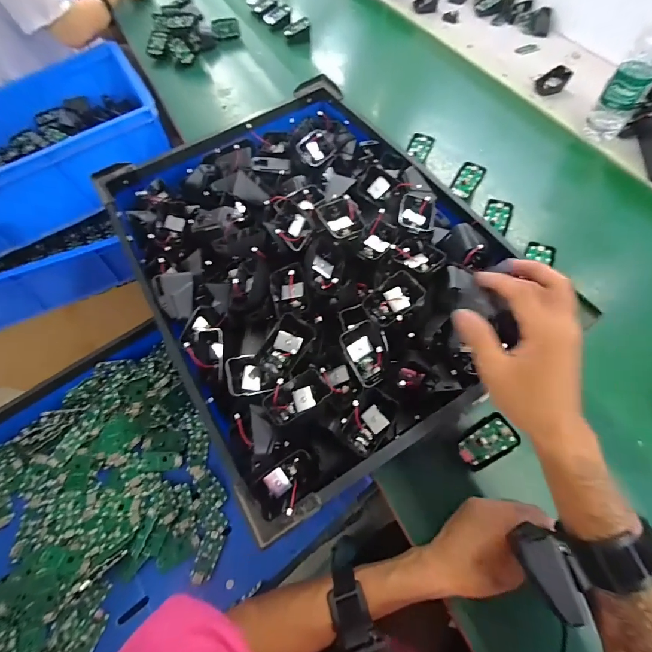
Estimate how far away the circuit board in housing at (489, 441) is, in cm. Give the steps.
Edge pixels: (462, 461), (510, 424)
Physical span ≈ 7.0 cm
Span in the image = √((510 − 462)² + (461 − 424)²) = 61 px
Focal length ≈ 360 px
Depth = focal length × physical span / span in the image = 360 × 7.0 / 61 = 41.3 cm
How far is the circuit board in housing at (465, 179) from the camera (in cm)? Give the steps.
Edge pixels: (476, 164), (456, 195)
Physical span ≈ 6.6 cm
Span in the image = √((476 − 456)² + (195 − 164)²) = 37 px
Depth = focal length × physical span / span in the image = 360 × 6.6 / 37 = 64.2 cm
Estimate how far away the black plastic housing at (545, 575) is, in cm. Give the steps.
Edge pixels: (521, 523), (589, 624)
Physical span ≈ 9.4 cm
Span in the image = √((589 − 521)² + (624 − 523)²) = 122 px
Depth = focal length × physical span / span in the image = 360 × 9.4 / 122 = 27.7 cm
